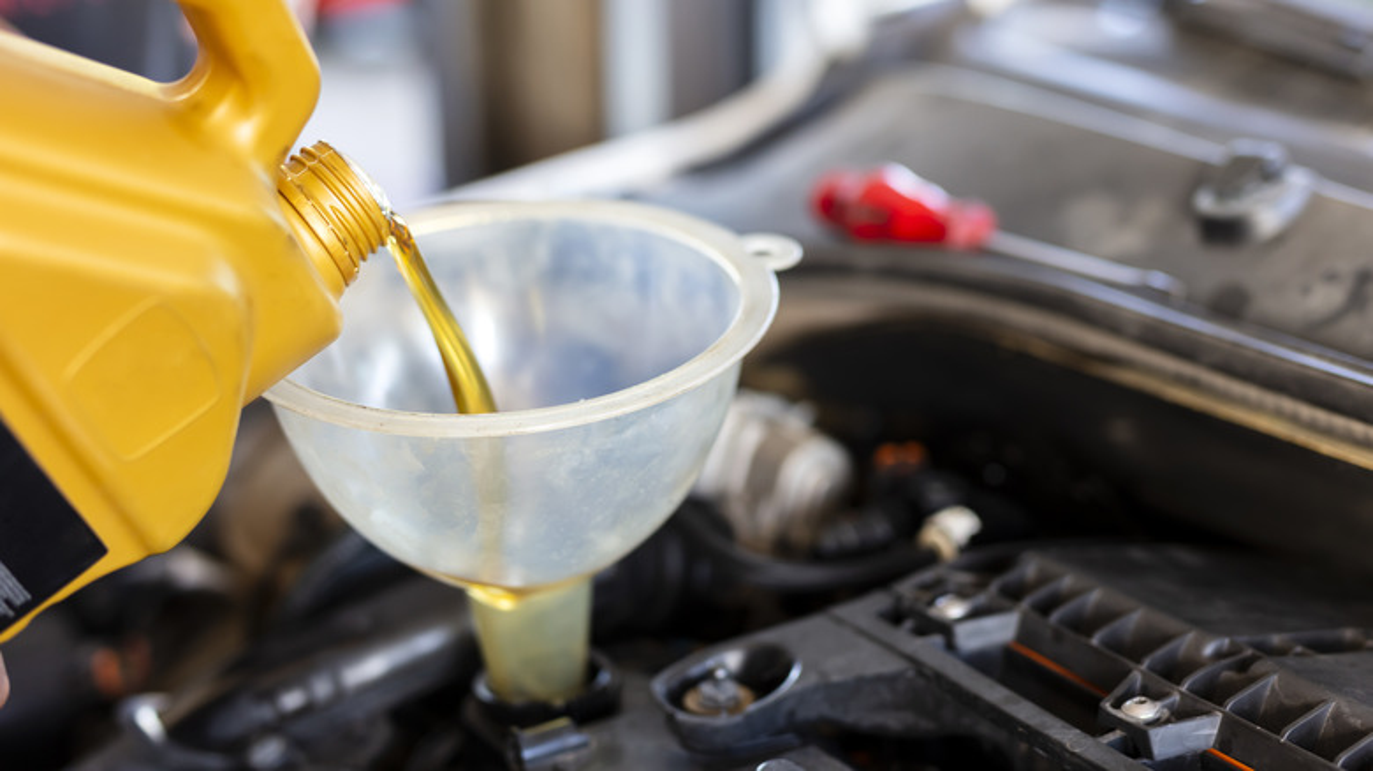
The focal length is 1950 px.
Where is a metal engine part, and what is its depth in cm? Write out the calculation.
Location: (775, 474)
Edges: (743, 391), (803, 551)
Size in the image = √((803 − 743)² + (551 − 391)²) = 171 px
Physical size ≈ 5.8 cm
Distance = focal length × physical size / size in the image = 1950 × 5.8 / 171 = 66.1 cm
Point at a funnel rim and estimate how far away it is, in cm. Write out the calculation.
Location: (585, 409)
Edges: (275, 405), (768, 268)
Size in the image = √((768 − 275)² + (405 − 268)²) = 512 px
Physical size ≈ 12.7 cm
Distance = focal length × physical size / size in the image = 1950 × 12.7 / 512 = 48.4 cm
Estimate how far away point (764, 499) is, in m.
0.655
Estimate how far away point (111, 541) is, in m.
0.448
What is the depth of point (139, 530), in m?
0.450
